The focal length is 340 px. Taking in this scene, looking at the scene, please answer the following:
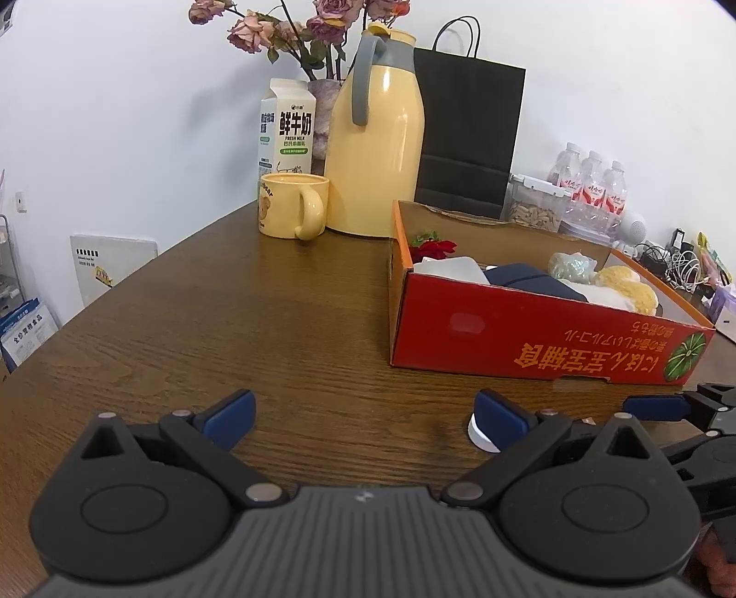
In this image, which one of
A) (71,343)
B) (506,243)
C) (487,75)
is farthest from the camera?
(487,75)

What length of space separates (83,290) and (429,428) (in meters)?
1.274

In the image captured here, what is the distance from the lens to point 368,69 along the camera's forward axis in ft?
1.137

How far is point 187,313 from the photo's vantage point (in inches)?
10.35

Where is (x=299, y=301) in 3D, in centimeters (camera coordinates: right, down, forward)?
(-5.9, -0.6, 30.4)

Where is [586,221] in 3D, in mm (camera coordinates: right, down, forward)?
(477, -184, 615)

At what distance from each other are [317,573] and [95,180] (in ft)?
3.743

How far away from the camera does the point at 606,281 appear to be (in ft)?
0.962

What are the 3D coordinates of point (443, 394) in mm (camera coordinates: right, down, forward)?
(51, 57, 216)

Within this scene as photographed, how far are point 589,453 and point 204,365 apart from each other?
0.717 feet

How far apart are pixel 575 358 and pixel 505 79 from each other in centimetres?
50.4

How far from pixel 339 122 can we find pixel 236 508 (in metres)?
0.471

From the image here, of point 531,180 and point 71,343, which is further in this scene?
point 531,180

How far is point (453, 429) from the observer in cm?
18.9

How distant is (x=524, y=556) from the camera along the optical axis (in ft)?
0.132

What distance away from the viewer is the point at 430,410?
0.202 meters

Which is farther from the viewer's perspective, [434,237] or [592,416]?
[434,237]

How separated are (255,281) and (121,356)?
6.15 inches

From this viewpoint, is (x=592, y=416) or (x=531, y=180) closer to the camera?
(x=592, y=416)

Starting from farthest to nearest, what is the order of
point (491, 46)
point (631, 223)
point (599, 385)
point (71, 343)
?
point (631, 223)
point (491, 46)
point (599, 385)
point (71, 343)

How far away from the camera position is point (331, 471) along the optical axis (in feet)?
0.513

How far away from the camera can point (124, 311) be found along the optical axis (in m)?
0.250

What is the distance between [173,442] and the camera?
7.5 centimetres
